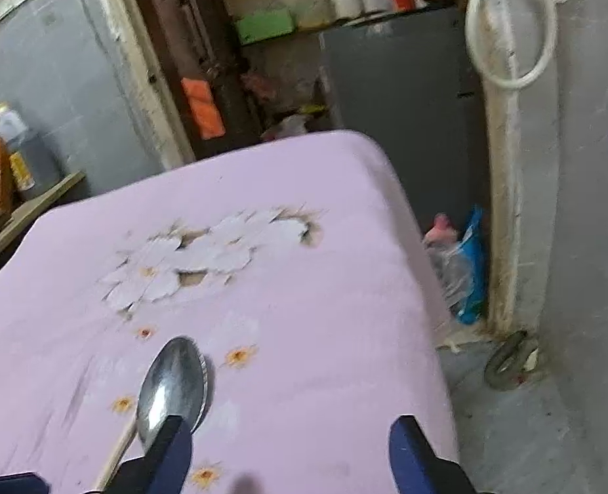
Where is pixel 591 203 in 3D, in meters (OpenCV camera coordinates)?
(0.548, -0.111, 0.632)

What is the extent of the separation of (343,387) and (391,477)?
0.047 m

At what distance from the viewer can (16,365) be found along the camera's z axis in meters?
0.242

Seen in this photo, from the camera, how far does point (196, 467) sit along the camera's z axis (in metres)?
0.140

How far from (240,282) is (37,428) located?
0.517 ft

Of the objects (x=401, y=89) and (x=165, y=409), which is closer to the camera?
(x=165, y=409)

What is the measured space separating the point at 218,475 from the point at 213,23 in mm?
1686

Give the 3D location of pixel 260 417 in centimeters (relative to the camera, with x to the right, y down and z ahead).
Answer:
(-1.8, 7.1, 15.7)

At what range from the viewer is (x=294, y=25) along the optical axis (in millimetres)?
1716

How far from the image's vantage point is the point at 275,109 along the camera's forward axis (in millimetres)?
1952

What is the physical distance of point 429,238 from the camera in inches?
49.54

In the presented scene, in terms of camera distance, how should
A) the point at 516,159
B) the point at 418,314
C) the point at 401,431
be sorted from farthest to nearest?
the point at 516,159 → the point at 418,314 → the point at 401,431

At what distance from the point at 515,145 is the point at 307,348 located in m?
0.780

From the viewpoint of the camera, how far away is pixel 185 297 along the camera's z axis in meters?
0.255

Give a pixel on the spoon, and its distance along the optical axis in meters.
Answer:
[176,390], 0.164 meters

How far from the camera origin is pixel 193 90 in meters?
1.495

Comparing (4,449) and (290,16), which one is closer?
(4,449)

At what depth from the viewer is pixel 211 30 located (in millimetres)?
1428
